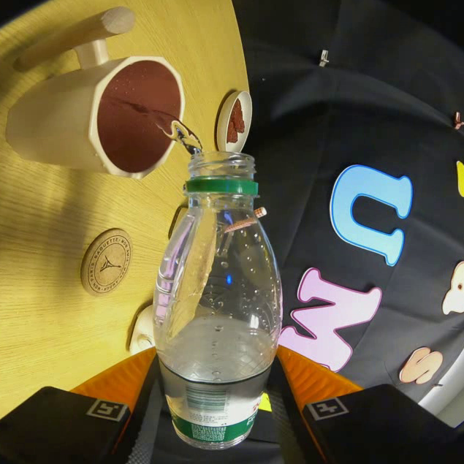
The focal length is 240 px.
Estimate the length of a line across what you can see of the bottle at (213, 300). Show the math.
Actual span ≈ 5.7 cm
Edges: (153, 300), (281, 300)
Span in the image = 281 − 153 = 128 px
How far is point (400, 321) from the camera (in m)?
0.58
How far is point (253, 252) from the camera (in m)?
0.10
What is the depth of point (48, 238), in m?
0.18
